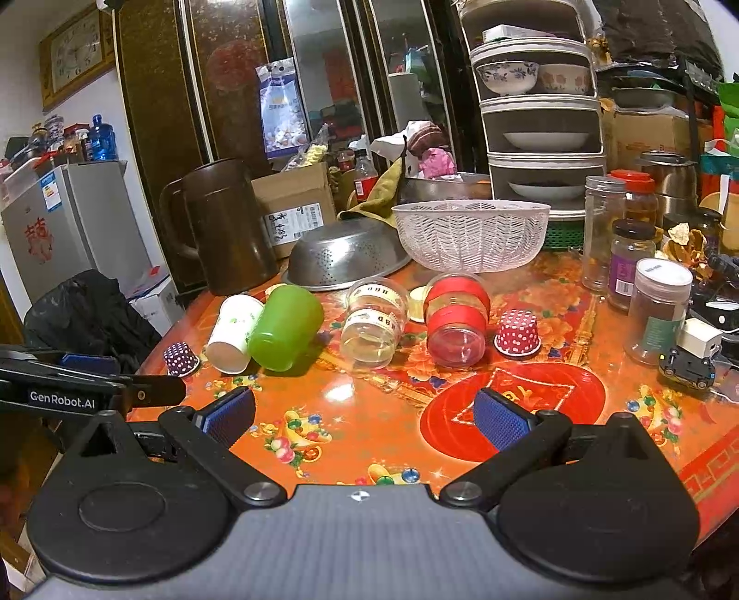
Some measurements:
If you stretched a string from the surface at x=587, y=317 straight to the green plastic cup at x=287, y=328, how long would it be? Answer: It comes to 34.5 cm.
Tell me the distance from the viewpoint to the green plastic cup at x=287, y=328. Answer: Around 35.7 cm.
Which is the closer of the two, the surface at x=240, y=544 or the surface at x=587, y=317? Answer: That would be the surface at x=240, y=544.
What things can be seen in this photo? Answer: There are cups, glass jars, a metal colander, a white plastic basket, a large brown pitcher, a cardboard box, stacked shelves with bowls, a refrigerator and a wall clock around a table with an orange patterned top.
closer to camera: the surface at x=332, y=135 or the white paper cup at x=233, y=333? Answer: Looks like the white paper cup at x=233, y=333.
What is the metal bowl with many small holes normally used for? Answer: It is normally used for draining water from washed or cooked food.
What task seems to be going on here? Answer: A gripper seems to be about to pick up or arrange the cups on the table.
